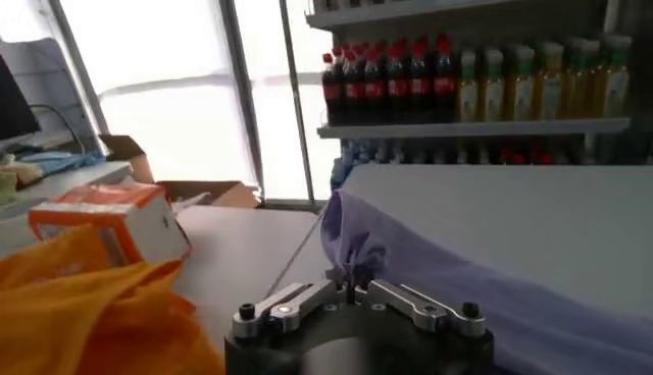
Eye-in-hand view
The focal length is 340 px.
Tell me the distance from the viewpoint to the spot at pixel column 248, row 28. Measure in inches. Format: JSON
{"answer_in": 70.1}

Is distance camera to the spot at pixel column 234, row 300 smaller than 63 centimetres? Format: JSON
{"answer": true}

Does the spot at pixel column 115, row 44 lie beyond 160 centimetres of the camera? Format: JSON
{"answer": true}

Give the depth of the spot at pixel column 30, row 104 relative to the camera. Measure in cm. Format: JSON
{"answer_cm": 212.1}

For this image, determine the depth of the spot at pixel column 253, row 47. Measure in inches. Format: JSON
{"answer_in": 71.3}

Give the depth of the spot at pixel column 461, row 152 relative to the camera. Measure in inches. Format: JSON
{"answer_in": 47.3}

